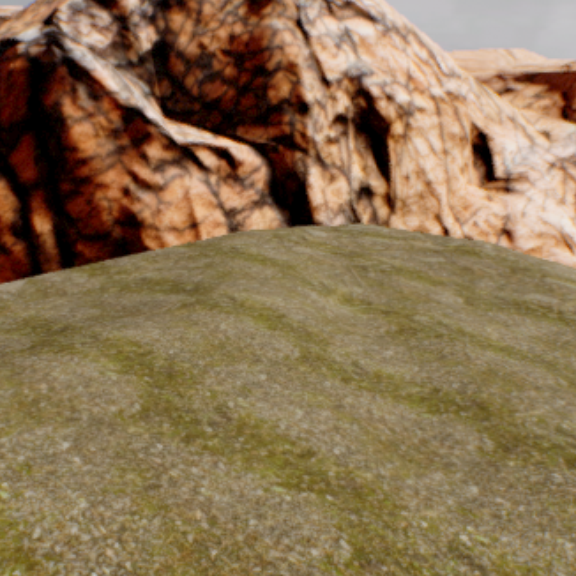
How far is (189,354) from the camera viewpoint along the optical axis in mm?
8241

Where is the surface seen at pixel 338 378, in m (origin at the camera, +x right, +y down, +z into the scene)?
(0.72, 1.39, 8.42)

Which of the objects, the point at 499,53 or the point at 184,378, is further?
the point at 499,53

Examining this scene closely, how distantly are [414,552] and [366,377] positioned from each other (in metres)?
4.15

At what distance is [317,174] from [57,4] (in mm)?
12011

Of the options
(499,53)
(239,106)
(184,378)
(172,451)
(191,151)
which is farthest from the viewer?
(499,53)

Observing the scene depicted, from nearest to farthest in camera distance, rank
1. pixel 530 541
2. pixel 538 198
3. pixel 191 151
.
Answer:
pixel 530 541 → pixel 191 151 → pixel 538 198

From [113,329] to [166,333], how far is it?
105 cm

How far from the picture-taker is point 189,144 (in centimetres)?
2041

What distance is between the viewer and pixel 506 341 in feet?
36.7

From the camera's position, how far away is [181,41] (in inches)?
903

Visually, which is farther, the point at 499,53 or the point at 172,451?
the point at 499,53

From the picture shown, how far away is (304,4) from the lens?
23.4 m

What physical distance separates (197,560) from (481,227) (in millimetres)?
25827

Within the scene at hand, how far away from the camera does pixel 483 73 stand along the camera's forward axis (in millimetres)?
42013

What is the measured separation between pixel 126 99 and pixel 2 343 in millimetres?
13573

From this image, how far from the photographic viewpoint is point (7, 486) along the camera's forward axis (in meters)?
4.71

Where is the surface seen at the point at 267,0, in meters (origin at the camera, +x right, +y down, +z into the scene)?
(-0.92, -10.75, 22.96)

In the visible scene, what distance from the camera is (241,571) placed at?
4043 mm

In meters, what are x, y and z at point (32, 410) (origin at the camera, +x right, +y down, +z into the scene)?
(-2.93, 1.41, 6.10)

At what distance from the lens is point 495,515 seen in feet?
17.8

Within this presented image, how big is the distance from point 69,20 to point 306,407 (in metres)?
20.4
